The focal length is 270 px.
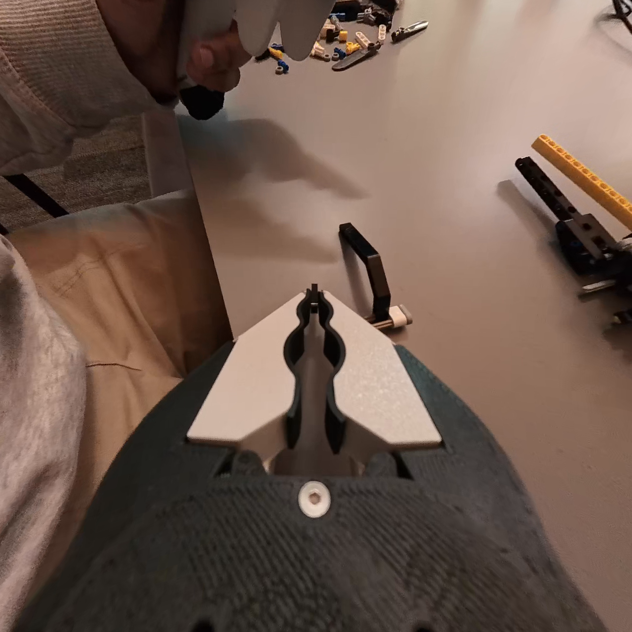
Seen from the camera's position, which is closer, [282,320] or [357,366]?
[357,366]

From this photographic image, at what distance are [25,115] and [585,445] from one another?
413 mm

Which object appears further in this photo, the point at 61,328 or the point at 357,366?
the point at 61,328

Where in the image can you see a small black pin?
(313, 299)

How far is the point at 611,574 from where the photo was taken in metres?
0.125

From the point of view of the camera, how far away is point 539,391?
0.157 m

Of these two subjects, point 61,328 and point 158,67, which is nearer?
point 61,328

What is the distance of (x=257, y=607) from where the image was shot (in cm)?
3.8

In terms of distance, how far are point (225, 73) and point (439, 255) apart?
207 mm

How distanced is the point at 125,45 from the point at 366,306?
240 mm

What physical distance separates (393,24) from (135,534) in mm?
484

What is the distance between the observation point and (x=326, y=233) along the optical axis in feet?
0.647

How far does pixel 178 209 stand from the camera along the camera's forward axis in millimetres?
271

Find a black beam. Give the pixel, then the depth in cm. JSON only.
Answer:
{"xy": [561, 212], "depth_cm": 19.5}

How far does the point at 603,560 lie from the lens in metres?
0.127

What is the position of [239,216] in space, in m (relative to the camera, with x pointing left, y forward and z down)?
(0.058, 0.201, -0.076)

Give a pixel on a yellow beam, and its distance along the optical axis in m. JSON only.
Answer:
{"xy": [588, 181], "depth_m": 0.191}

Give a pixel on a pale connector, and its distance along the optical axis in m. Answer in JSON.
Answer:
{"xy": [398, 319], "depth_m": 0.161}

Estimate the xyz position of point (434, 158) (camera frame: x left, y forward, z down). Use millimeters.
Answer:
(-103, 230, -137)

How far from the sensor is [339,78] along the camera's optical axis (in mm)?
270

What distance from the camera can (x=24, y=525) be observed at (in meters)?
0.118
